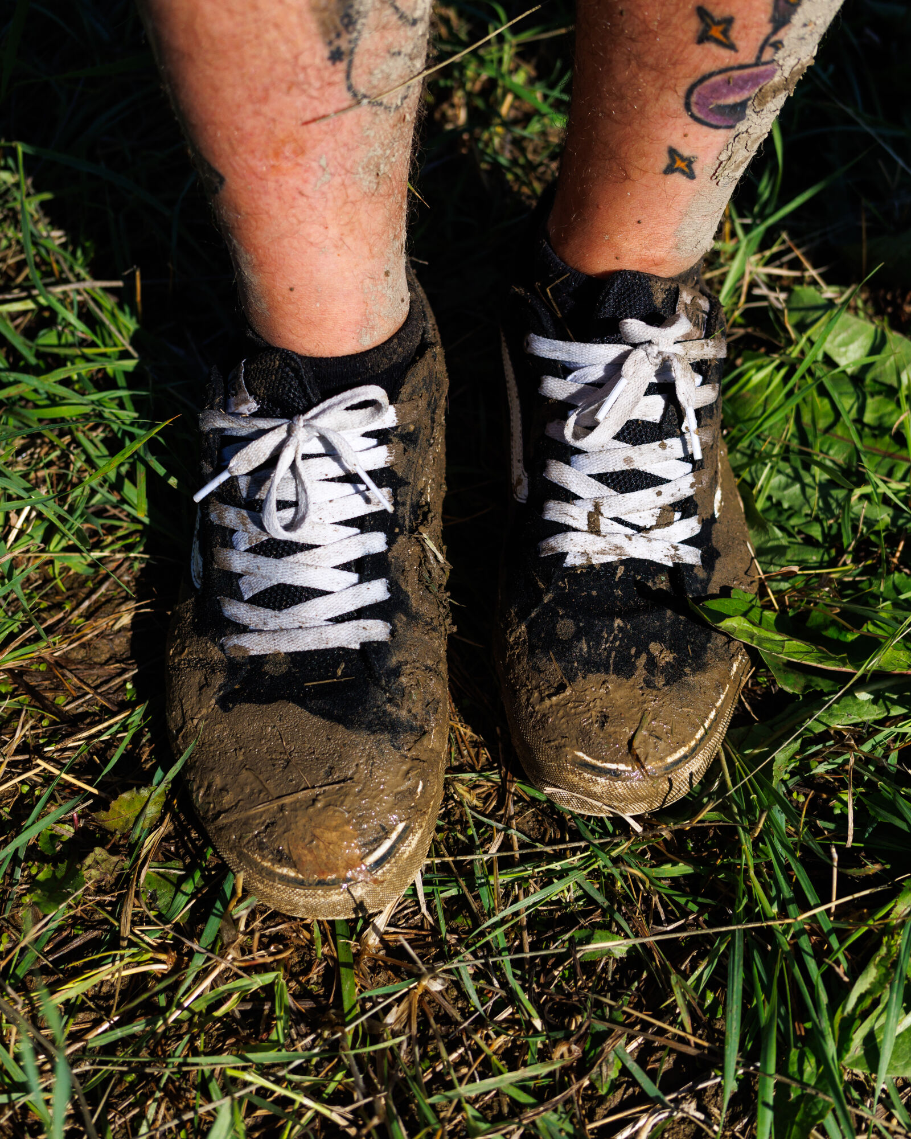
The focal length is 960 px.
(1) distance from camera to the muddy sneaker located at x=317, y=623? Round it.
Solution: 0.38 m
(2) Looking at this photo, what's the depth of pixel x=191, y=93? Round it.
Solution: 0.29 m
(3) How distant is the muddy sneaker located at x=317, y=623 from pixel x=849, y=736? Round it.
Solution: 0.23 m
